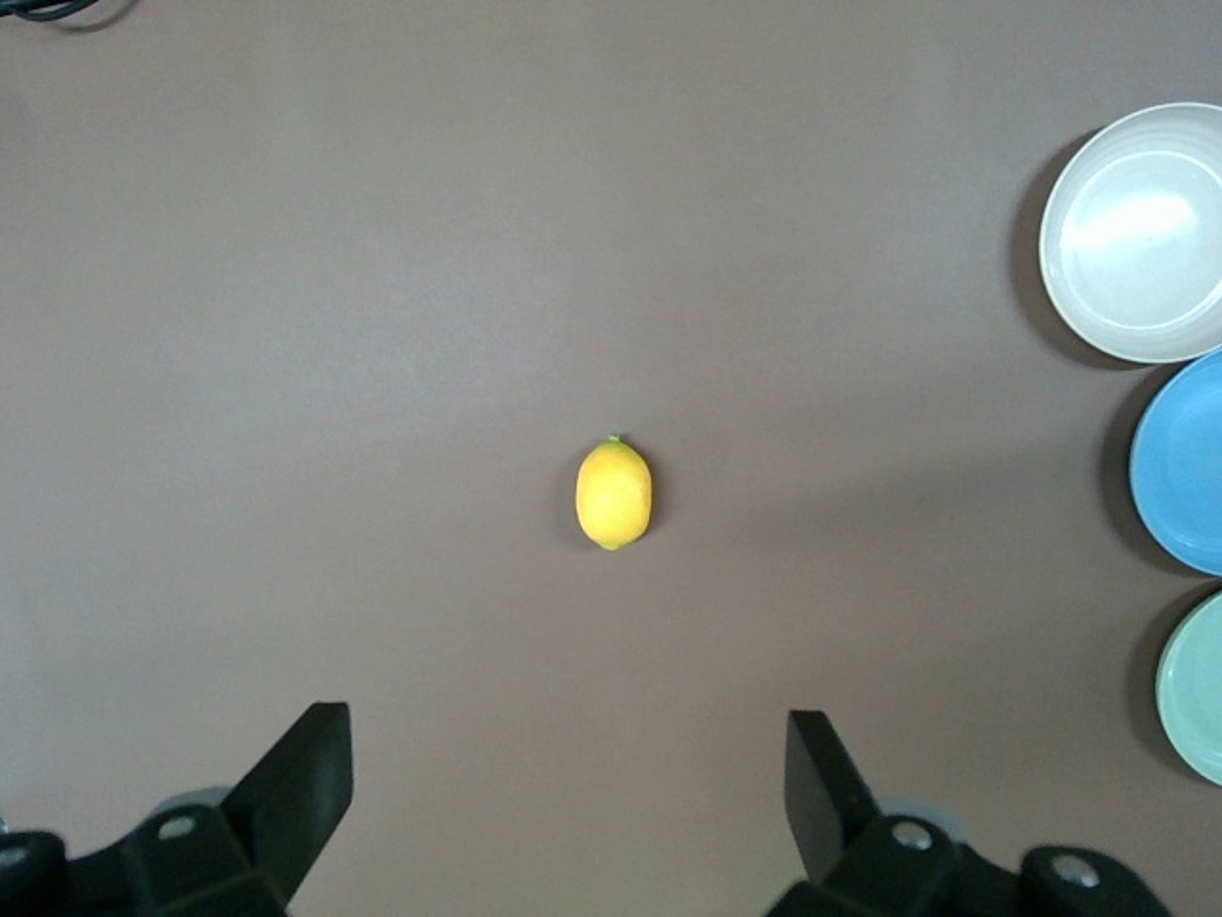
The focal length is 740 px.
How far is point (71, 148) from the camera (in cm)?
61.8
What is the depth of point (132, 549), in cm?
66.5
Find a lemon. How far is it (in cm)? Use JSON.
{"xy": [613, 478], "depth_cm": 58.3}
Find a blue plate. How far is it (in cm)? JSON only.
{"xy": [1177, 444], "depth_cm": 60.9}
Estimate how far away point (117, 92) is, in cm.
61.1
